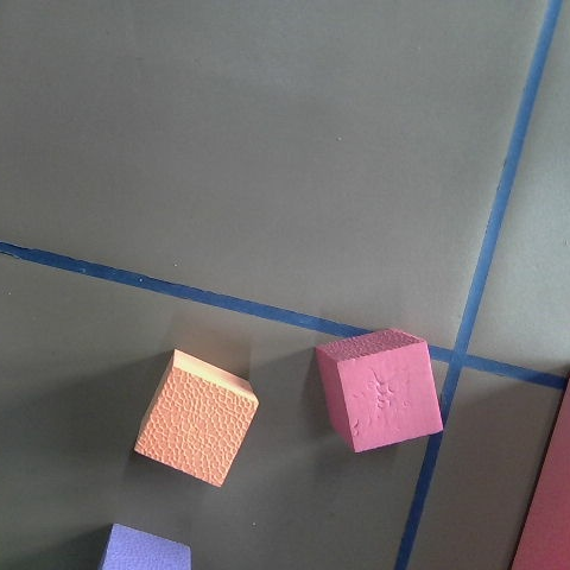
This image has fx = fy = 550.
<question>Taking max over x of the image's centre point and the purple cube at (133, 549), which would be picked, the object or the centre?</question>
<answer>the centre</answer>
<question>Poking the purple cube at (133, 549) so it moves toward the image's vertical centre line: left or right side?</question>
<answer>left</answer>
